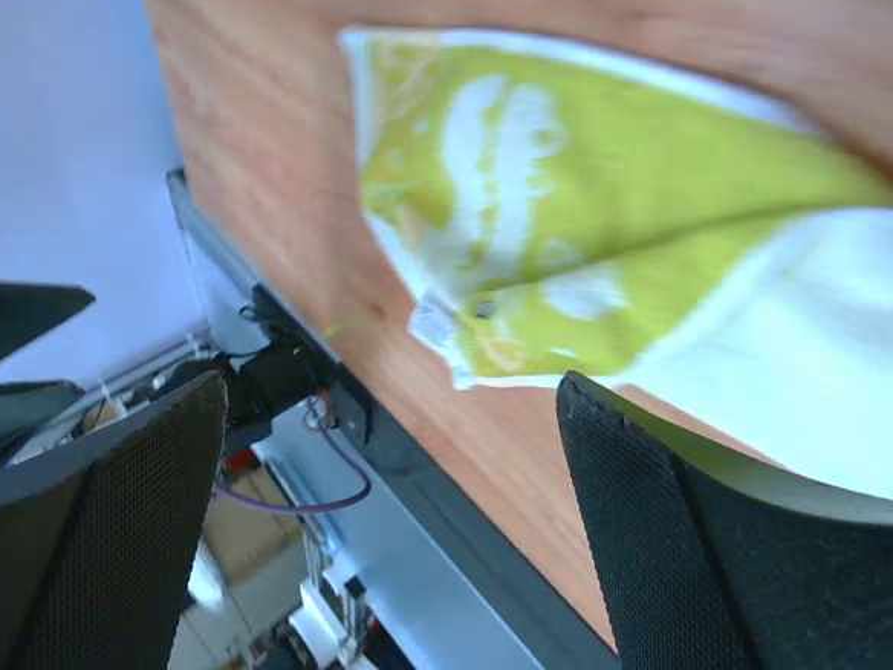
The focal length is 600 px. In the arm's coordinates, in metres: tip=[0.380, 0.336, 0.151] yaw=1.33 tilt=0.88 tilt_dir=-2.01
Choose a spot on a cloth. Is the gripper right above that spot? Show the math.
Cloth: at (606, 214)
Going straight down, the gripper lands at: (671, 204)
Error right in the picture ≈ -0.024 m
Error up in the picture ≈ -0.016 m
Picture right, in the arm's axes = (cos(yaw), sin(yaw)) = (cos(1.33), sin(1.33)) = (0.238, 0.971)
Picture up, in the arm's axes = (-sin(yaw), cos(yaw)) = (-0.971, 0.238)
Move = error right × picture right + error up × picture up = -0.024 × (0.238, 0.971) + (-0.016) × (-0.971, 0.238) = (0.010, -0.027) m
New position = tip + move = (0.380, 0.336) + (0.010, -0.027) = (0.390, 0.309) m
Length of the move = √(0.010² + (-0.027)²) = 0.029 m
Lined up (within 0.02 m)? 0.029 ≥ 0.02, so no
